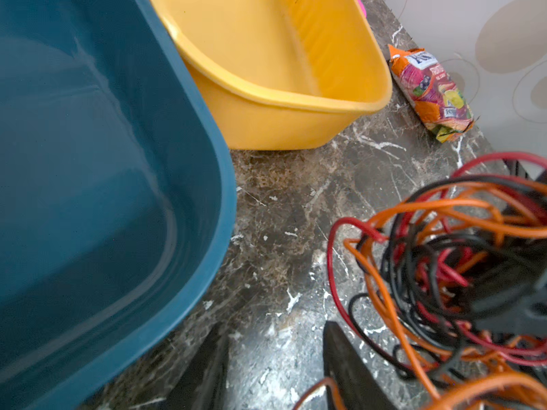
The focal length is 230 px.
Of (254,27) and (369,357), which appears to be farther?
(254,27)

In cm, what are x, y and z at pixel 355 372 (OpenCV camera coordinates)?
(2.4, 4.6, 6.8)

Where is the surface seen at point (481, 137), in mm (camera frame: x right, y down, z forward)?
(379, -115, 413)

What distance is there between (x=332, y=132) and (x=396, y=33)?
35.9 cm

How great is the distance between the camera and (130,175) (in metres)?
0.125

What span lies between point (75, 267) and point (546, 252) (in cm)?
17.1

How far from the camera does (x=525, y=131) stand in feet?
1.430

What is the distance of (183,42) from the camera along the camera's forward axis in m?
0.093

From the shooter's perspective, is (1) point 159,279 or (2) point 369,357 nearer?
(1) point 159,279

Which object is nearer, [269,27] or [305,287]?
[305,287]

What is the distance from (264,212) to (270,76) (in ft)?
0.399

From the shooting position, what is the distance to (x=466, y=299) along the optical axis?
7.4 cm

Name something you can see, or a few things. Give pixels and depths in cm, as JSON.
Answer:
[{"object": "teal plastic tray", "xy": [228, 185], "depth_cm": 8.0}, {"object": "dark marble tabletop", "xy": [288, 212], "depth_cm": 16.9}]

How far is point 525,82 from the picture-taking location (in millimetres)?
404

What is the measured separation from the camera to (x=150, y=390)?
4.10 inches

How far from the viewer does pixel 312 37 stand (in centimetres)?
22.4

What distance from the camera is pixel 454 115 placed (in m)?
0.302

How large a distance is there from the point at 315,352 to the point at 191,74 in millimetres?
158
